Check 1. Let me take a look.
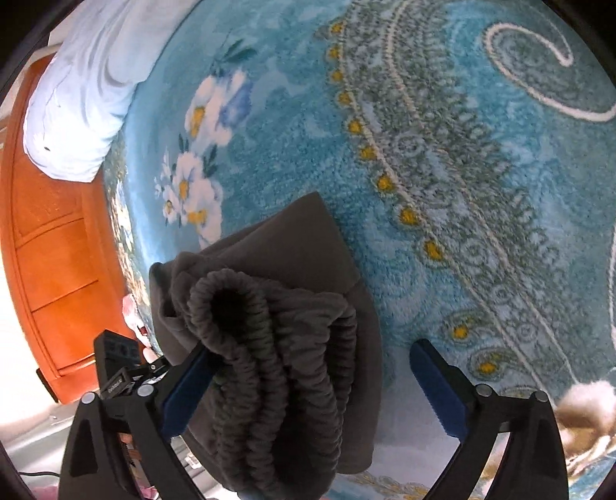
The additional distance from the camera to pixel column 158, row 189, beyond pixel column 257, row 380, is 0.14 m.
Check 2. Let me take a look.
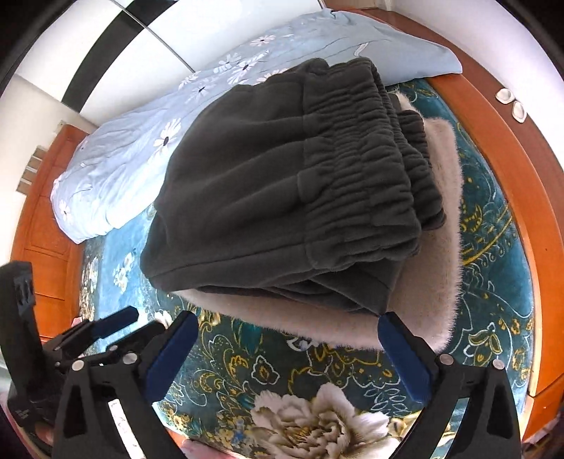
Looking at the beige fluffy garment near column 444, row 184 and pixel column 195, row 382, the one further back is pixel column 195, row 382.
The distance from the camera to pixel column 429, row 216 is 0.07 m.
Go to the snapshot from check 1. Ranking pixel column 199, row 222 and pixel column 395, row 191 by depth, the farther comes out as pixel column 199, row 222.
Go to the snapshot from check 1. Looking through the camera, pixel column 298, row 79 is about 0.09 m away.
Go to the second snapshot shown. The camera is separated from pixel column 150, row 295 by 0.55 m.
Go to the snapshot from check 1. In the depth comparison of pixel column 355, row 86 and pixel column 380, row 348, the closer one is pixel column 355, row 86.
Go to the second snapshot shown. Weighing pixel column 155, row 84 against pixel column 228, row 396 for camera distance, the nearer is pixel column 228, row 396.
